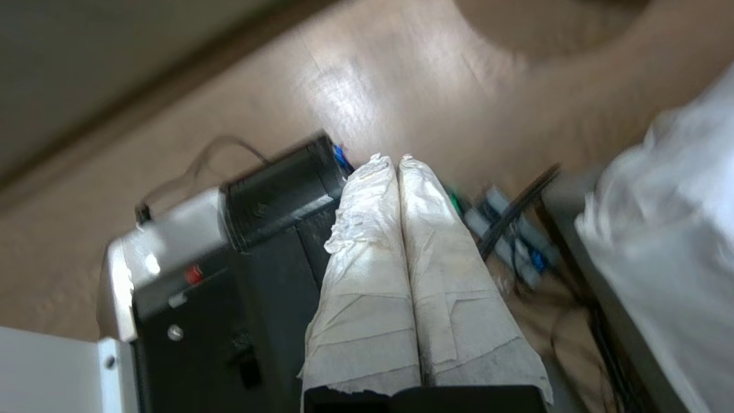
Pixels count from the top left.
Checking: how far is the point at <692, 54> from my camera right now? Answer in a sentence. Relative to the camera, the point at <692, 54> sits at a depth of 1042 mm.
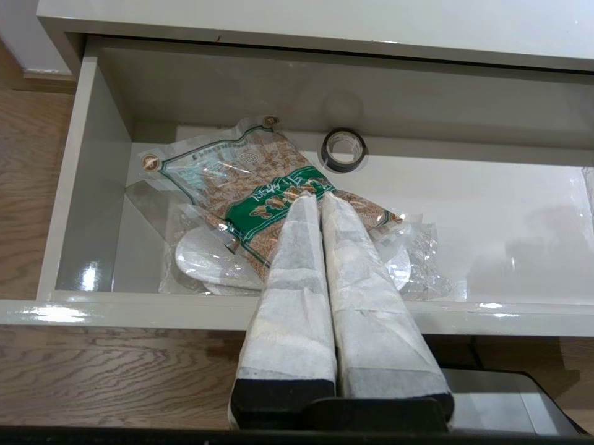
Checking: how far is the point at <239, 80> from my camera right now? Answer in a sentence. Relative to the camera, the point at <239, 80> sits at a depth of 496 mm.
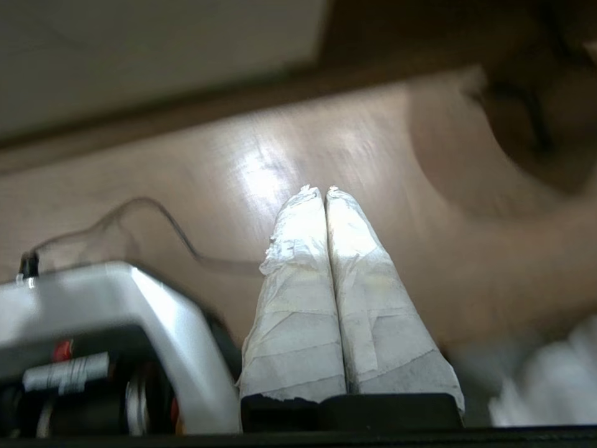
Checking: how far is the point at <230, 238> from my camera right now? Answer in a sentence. Relative to the camera, the point at <230, 238> sits at a depth of 923 mm.
